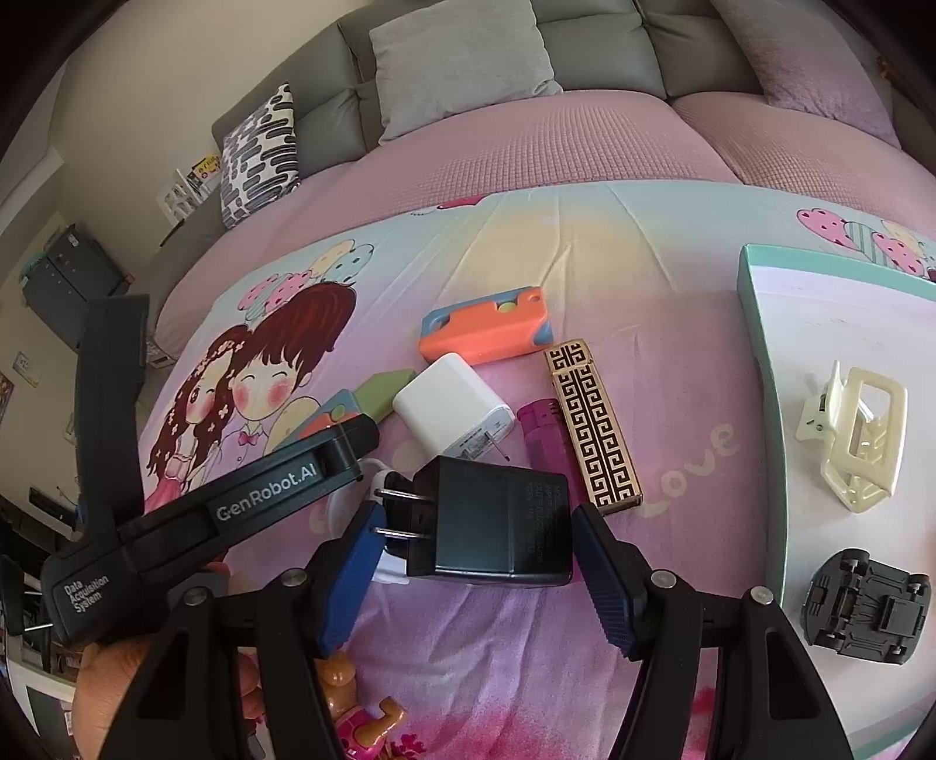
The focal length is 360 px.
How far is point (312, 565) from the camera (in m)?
0.078
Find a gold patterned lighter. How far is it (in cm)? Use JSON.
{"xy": [591, 433], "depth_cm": 13.8}
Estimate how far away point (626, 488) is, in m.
0.123
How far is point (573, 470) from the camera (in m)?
0.139
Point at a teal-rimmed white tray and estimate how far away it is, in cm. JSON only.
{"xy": [755, 328], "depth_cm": 12.0}
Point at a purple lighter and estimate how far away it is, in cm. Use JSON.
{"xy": [542, 433], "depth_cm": 15.0}
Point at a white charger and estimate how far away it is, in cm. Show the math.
Location: (451, 404)
Edge pixels: (419, 375), (487, 453)
Span in the image = sqrt((487 - 419)^2 + (453 - 375)^2) = 103 px
Real span: about 4.8 cm
Depth = focal length * real span / span in the image = 360 * 4.8 / 103 = 16.8 cm
